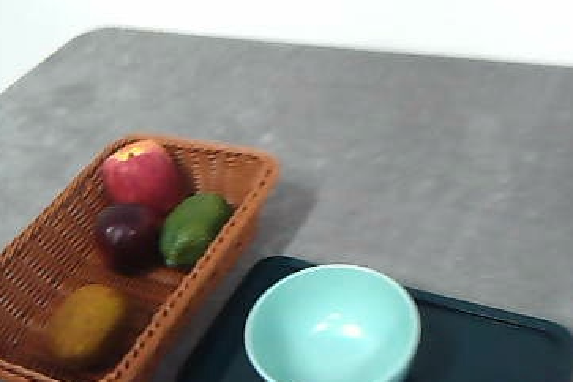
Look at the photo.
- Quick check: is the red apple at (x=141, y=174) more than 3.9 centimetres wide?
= yep
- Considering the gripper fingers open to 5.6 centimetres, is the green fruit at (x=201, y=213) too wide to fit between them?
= nope
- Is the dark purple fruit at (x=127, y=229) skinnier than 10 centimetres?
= yep
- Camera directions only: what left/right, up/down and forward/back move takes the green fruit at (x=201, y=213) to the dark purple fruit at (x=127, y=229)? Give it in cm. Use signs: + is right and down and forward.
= -6.3, 1.4, 0.0
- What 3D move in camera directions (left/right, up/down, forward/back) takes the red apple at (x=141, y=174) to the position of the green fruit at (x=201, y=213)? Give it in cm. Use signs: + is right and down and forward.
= 5.7, 3.8, -3.9
